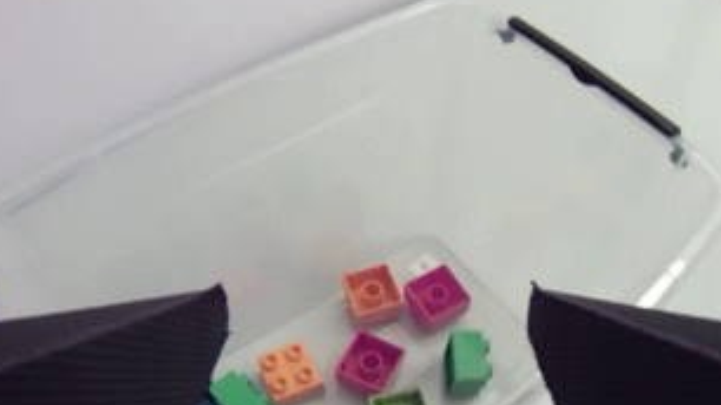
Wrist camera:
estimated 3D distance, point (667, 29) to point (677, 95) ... 15 centimeters
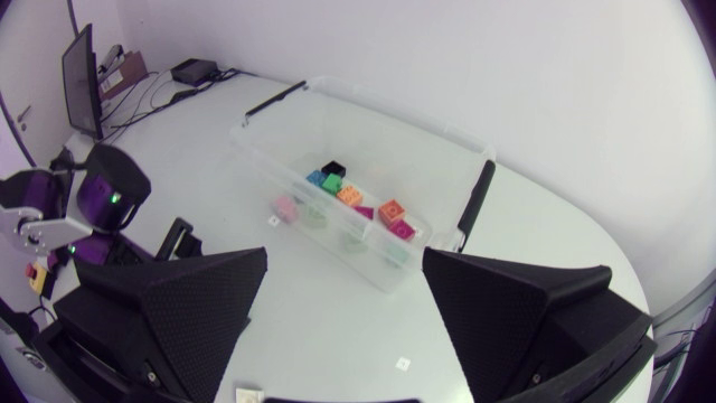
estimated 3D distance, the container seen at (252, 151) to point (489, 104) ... 46 centimeters
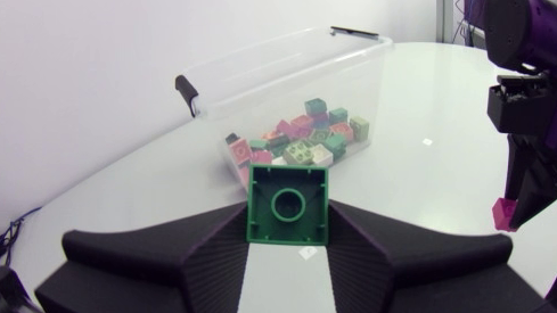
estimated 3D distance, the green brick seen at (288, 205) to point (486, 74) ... 80 centimeters
